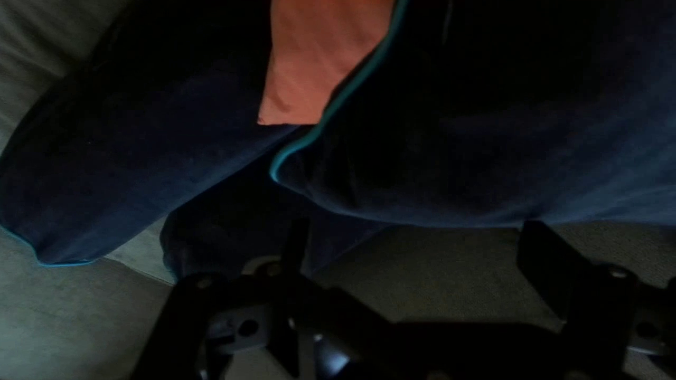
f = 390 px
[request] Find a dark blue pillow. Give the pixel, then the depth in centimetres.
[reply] <502, 138>, 12.5 centimeters
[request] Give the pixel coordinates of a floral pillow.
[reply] floral pillow not visible
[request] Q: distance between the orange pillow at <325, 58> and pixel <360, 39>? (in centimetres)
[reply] 2.7 centimeters
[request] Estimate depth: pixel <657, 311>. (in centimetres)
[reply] 11.1 centimeters
